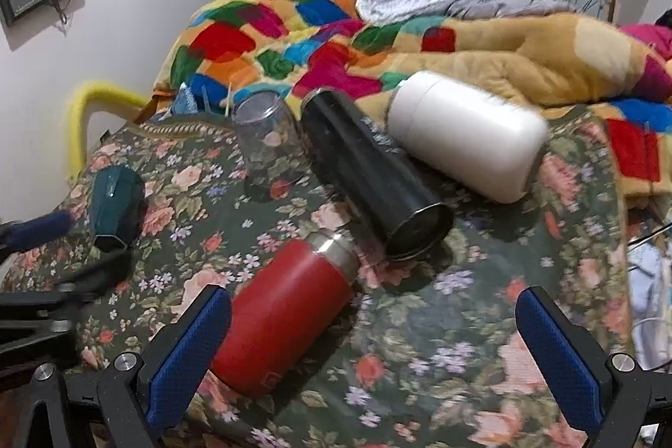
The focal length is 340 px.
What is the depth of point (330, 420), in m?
0.192
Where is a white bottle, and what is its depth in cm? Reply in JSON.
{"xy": [468, 134], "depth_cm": 25.9}
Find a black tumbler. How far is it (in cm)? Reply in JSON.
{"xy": [375, 177], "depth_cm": 25.5}
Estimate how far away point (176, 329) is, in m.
0.085
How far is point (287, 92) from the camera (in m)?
0.644
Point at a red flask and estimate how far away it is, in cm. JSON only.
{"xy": [285, 315], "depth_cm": 19.7}
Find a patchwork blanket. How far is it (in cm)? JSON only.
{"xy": [358, 47], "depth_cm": 75.3}
